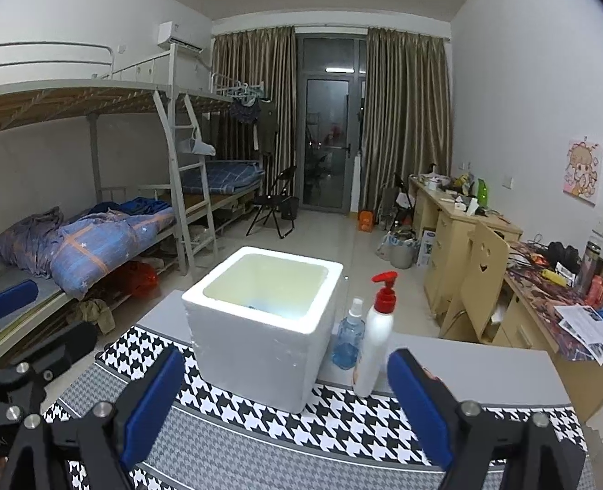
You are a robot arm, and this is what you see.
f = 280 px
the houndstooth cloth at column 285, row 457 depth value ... 28 cm
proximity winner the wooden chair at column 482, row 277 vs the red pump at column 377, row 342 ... the red pump
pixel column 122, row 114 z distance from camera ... 221 cm
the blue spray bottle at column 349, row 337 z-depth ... 42 cm
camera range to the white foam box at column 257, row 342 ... 31 cm
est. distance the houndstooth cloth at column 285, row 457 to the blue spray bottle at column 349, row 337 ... 21 cm
